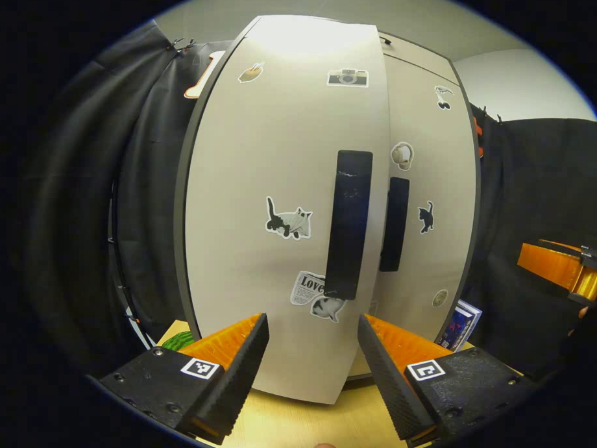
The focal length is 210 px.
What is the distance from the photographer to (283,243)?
0.593 ft

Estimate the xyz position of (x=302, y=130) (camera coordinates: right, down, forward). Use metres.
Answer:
(0.002, -0.094, 0.168)

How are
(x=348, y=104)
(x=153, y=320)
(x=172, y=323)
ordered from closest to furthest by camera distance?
(x=348, y=104)
(x=153, y=320)
(x=172, y=323)

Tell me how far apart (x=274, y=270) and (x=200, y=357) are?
0.380ft

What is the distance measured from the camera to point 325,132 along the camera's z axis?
164mm

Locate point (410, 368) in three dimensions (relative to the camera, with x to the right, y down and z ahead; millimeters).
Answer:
(46, 70, 58)

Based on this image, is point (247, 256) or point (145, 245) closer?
point (247, 256)

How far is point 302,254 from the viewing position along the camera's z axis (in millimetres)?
178

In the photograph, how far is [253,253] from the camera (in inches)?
7.37

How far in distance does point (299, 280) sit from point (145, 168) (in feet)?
2.237

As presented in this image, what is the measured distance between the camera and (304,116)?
16.6 centimetres

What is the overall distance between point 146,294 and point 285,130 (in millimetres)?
748

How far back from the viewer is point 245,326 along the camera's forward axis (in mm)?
120

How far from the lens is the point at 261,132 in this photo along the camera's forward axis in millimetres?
175

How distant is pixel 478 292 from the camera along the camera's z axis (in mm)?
616

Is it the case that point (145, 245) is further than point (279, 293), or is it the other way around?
point (145, 245)

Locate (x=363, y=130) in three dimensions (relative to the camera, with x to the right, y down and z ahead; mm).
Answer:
(55, -93, 157)

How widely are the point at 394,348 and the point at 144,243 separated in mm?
734

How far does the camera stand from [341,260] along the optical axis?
169 mm

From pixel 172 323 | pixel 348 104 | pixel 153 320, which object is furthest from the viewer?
pixel 172 323

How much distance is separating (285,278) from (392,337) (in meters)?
0.110

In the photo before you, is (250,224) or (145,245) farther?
(145,245)

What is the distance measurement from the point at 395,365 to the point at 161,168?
0.754 m
